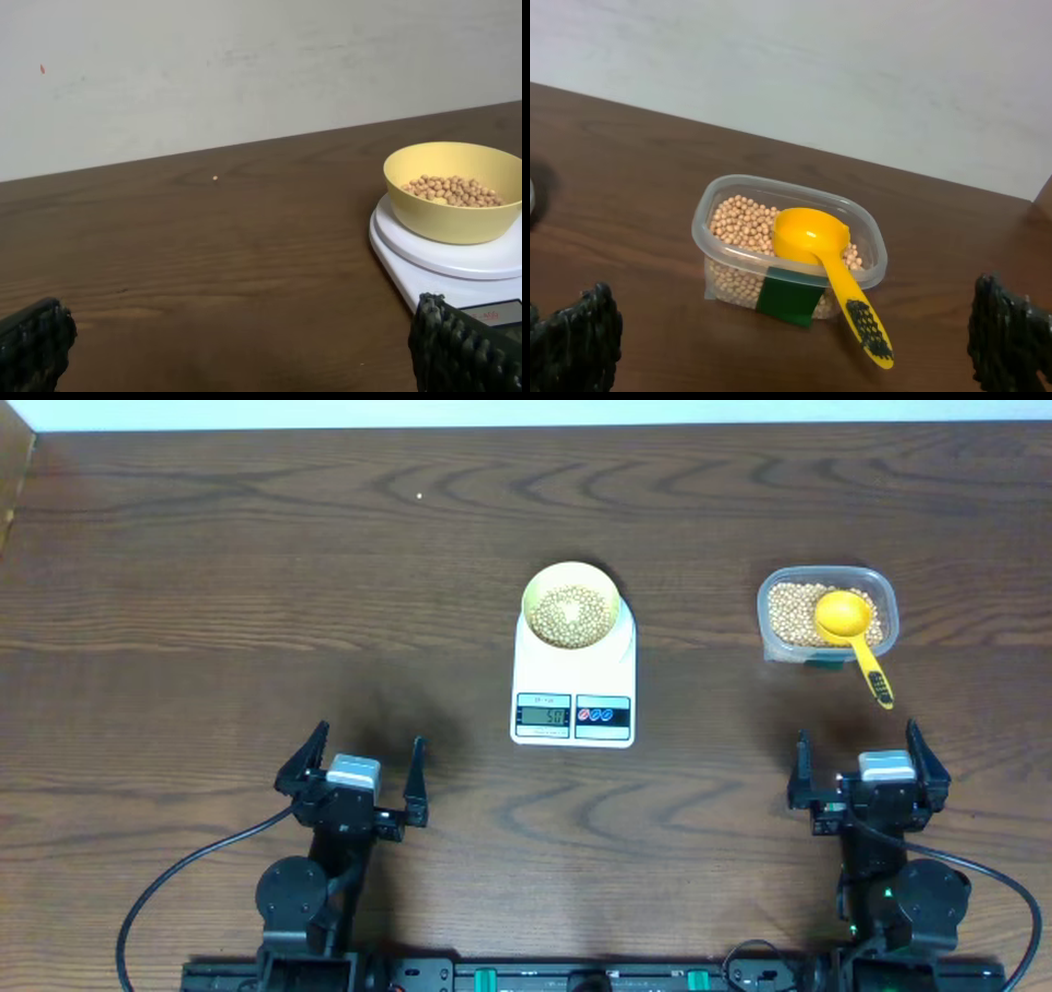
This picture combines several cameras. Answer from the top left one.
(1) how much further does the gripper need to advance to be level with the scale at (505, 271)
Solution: approximately 5.9 inches
